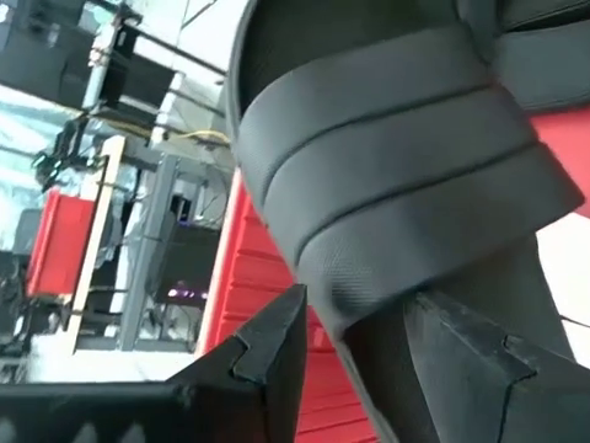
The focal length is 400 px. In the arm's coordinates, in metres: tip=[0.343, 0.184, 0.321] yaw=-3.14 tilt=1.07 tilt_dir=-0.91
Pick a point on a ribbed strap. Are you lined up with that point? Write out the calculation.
Ribbed strap: at (368, 307)
Going straight down, the gripper lands at: (352, 295)
Error right in the picture ≈ 0.003 m
Error up in the picture ≈ -0.004 m
Picture right, in the arm's axes = (cos(yaw), sin(yaw)) = (cos(-3.14), sin(-3.14)) = (-1.000, -0.002)
Picture up, in the arm's axes = (-sin(yaw), cos(yaw)) = (0.002, -1.000)
Move = error right × picture right + error up × picture up = 0.003 × (-1.000, -0.002) + (-0.004) × (0.002, -1.000) = (-0.003, 0.004) m
New position = tip + move = (0.343, 0.184) + (-0.003, 0.004) = (0.340, 0.188) m
Distance to move = √((-0.003)² + 0.004²) = 0.005 m
Lined up (within 0.02 m)? 0.005 < 0.02, so yes
